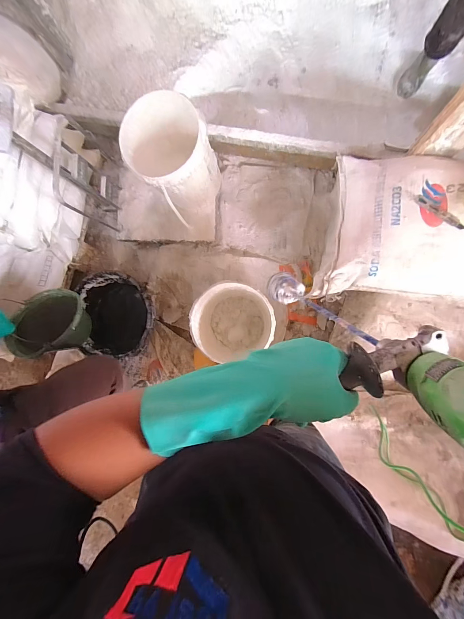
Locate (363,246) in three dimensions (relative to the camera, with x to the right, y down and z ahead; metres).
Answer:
(0.410, -0.195, 0.866)

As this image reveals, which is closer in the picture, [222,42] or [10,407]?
[10,407]

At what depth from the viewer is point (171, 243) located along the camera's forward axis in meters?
1.425

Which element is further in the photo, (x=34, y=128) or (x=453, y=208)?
(x=34, y=128)

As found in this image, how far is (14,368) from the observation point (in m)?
1.506

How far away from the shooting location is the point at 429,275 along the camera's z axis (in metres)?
0.861

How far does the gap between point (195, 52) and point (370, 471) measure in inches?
77.85

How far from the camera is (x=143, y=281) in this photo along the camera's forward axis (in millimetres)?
1468

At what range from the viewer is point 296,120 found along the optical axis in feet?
4.484

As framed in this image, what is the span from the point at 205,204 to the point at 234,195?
0.645 ft

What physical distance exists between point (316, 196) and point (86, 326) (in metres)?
1.187

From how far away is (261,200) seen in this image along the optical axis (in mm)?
1408

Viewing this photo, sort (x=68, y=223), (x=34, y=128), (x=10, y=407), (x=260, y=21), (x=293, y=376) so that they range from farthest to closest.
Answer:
(x=260, y=21) > (x=68, y=223) > (x=34, y=128) > (x=10, y=407) > (x=293, y=376)

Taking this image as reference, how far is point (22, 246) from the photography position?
1.134 m

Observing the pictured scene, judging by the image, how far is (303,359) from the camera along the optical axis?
270 millimetres

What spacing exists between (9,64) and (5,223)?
67.0 cm

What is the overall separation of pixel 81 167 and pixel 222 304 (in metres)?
0.795

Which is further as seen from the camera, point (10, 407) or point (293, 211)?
point (293, 211)

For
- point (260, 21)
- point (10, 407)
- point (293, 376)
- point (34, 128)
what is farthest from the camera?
point (260, 21)

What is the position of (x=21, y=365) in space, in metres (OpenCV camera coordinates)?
(-1.152, 0.307, 1.522)

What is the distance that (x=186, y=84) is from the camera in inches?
53.89

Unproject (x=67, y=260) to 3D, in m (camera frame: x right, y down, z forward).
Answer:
(-0.787, -0.236, 1.330)

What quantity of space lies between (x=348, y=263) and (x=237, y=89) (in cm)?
120.5
